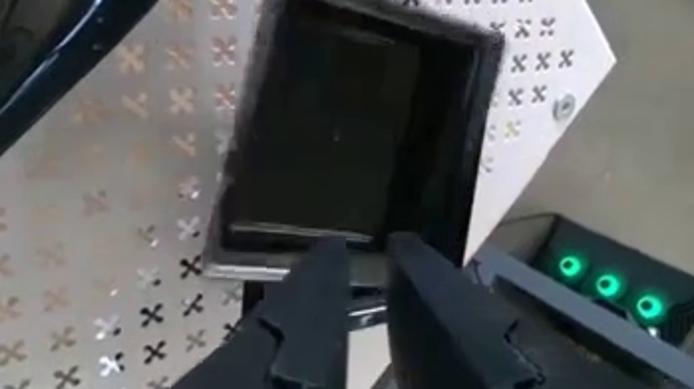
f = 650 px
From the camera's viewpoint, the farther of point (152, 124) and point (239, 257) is point (239, 257).
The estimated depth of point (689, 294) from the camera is 1510 millimeters.
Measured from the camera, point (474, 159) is 200 millimeters away.
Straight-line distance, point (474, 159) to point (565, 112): 52 millimeters.
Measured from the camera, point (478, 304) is 78 millimeters away.
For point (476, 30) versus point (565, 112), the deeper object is point (565, 112).
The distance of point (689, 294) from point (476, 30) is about 1530 millimeters.
